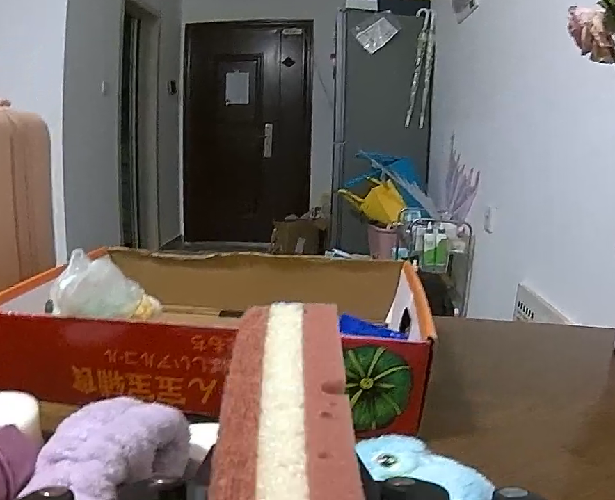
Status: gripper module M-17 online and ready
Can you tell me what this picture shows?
It shows a striped red and cream block held up close to the camera, with an open red cardboard box on a brown table behind it and a dark door across the room.
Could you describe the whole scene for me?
A brown table holds an open red cardboard box with a plastic bag inside, and fuzzy purple and light blue items sit in the foreground beside a red and cream striped block. Behind the table, the room leads to a dark door with a paper stuck on it. A tall grey cabinet or fridge, some umbrellas and a small cart stand near the right-hand wall.
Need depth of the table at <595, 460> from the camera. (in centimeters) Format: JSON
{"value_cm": 29.0}
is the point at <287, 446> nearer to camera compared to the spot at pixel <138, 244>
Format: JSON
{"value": true}
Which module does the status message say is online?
M-17
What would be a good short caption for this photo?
Red box and plush toys on a table
